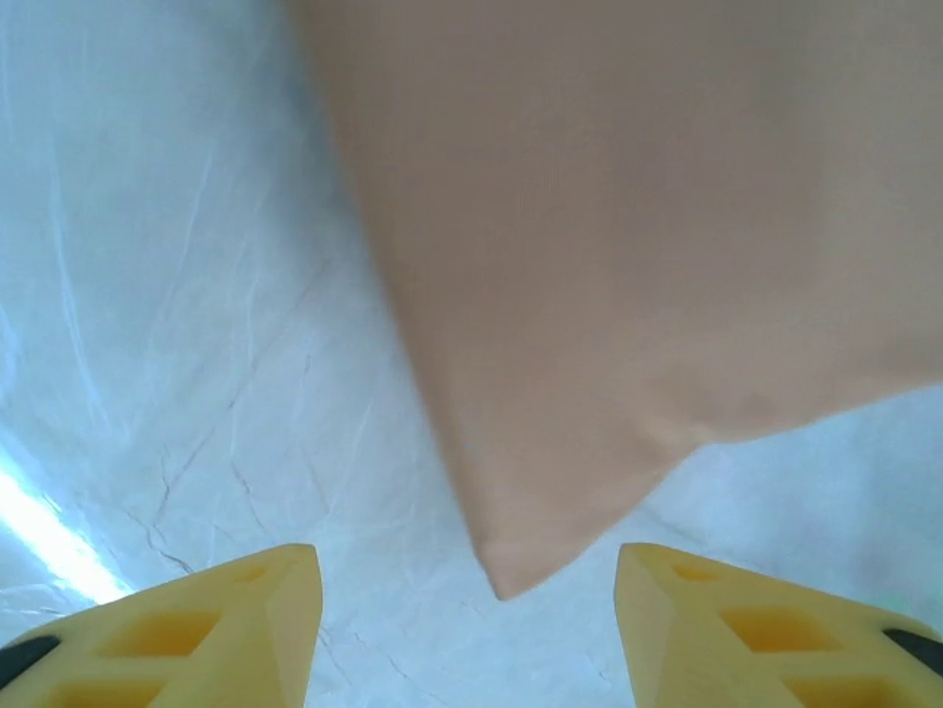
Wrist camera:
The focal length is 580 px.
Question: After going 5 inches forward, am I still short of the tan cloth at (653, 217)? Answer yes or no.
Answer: No

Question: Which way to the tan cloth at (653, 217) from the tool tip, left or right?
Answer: In this image, the tan cloth at (653, 217) sits on the gripper's right.

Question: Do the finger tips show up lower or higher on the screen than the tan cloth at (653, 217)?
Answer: In the picture, the finger tips appear lower than the tan cloth at (653, 217).

